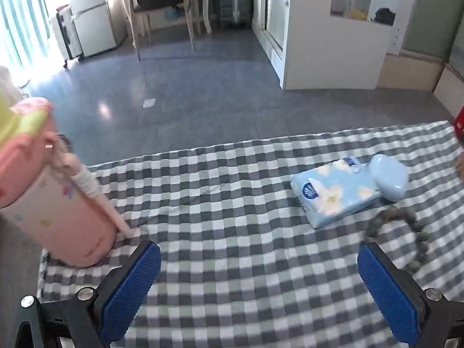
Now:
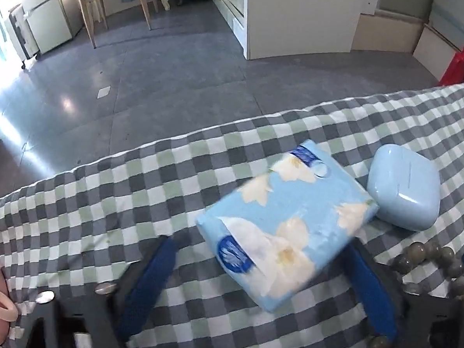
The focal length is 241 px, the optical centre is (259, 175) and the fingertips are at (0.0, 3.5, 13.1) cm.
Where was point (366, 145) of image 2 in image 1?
[367, 155]
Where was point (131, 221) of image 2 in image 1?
[218, 182]
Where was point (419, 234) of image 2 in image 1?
[395, 204]
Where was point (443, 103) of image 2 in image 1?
[424, 133]
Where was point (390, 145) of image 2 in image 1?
[380, 155]
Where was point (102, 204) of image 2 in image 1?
[199, 173]
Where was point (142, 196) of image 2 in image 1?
[224, 170]
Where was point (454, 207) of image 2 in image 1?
[421, 194]
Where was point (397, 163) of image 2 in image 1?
[385, 165]
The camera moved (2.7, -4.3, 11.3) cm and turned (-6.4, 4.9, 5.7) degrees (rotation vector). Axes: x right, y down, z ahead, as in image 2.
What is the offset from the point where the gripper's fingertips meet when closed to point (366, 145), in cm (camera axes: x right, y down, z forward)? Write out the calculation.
Match in image 1: (367, 155)
Lens distortion: too large to triangulate
Estimated depth ≈ 14.3 cm
Right of the camera ≈ 6.9 cm
Down from the camera ≈ -1.9 cm
Offset = (right, down, depth) - fingertips = (6.9, -1.9, 14.3) - (0.0, 3.5, 13.1) = (6.9, -5.4, 1.2) cm
Would closing now pinch that exact spot? no
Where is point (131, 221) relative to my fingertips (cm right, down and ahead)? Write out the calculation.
Match in image 1: (218, 182)
Lens distortion: too large to triangulate
Estimated depth ≈ 11.3 cm
Right of the camera ≈ -6.7 cm
Down from the camera ≈ 2.4 cm
Offset = (right, down, depth) - fingertips = (-6.7, 2.4, 11.3) - (0.0, 3.5, 13.1) = (-6.7, -1.1, -1.8) cm
Would closing now pinch that exact spot? no
